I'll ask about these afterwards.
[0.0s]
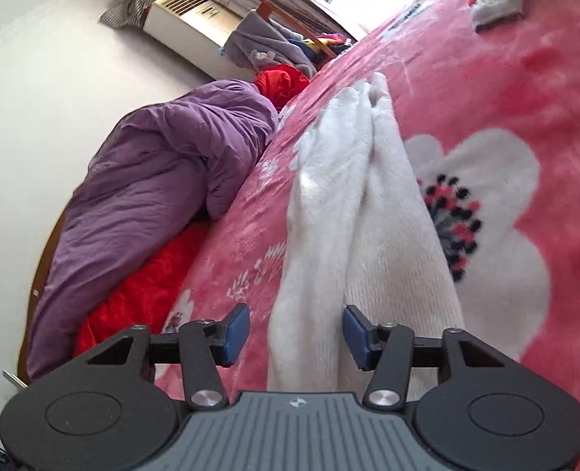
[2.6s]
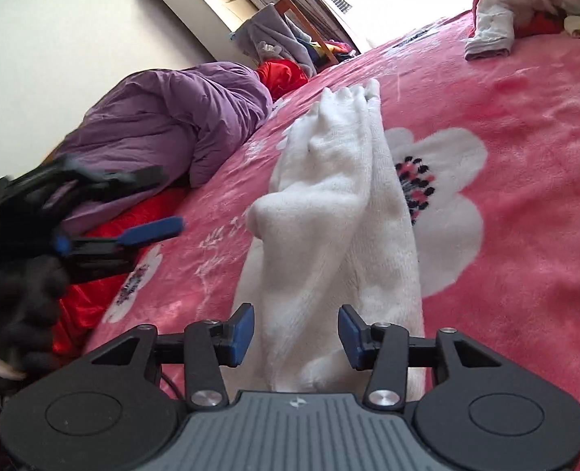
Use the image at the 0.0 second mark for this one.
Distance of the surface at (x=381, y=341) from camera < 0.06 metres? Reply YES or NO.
NO.

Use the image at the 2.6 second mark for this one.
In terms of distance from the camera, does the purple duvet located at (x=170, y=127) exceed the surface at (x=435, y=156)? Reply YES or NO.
YES.

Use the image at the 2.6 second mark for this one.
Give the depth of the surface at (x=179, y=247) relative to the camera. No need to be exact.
It's about 0.55 metres away.

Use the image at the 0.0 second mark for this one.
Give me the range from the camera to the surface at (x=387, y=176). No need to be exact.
Maybe 0.23 metres.

